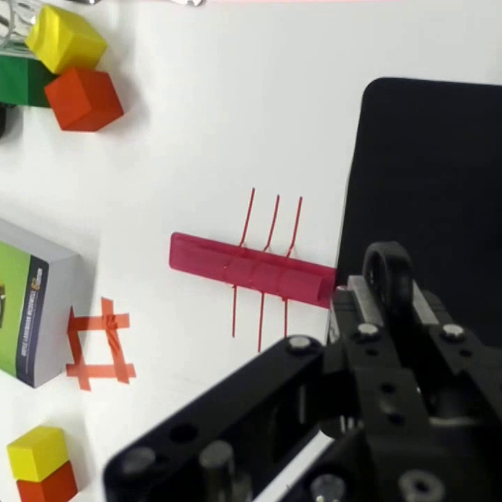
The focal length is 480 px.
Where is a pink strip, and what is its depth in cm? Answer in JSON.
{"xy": [247, 268], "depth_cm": 48.8}
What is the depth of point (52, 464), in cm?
64.3
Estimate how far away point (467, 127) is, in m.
0.414
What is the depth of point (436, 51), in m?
0.412
